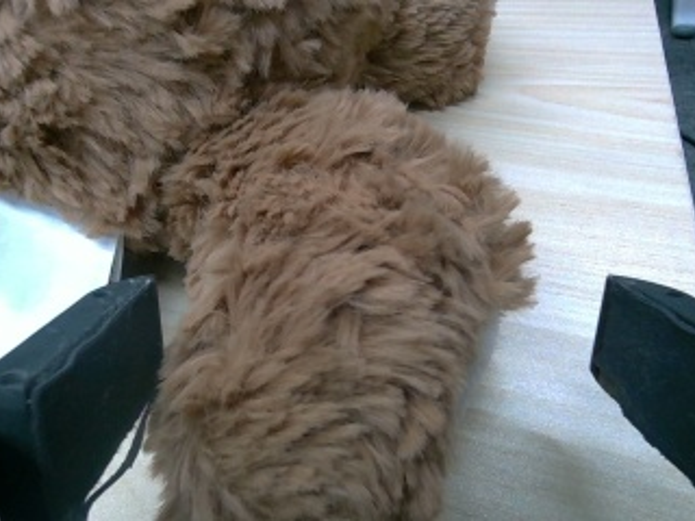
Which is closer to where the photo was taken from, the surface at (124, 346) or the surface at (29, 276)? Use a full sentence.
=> Checking the surface at (124, 346) against the surface at (29, 276), the one with less depth is the surface at (124, 346).
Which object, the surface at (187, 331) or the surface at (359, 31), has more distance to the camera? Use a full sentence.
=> When the surface at (187, 331) and the surface at (359, 31) are compared by camera distance, the farther is the surface at (359, 31).
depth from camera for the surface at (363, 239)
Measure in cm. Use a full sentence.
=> The distance between the lens and the surface at (363, 239) is 7.5 centimetres.
